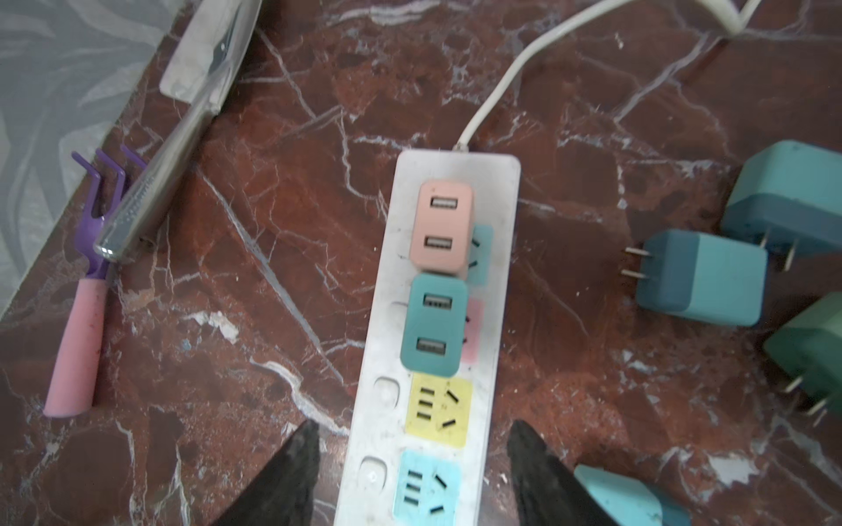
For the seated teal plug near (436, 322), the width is 26 mm.
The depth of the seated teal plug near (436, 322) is 129 mm.
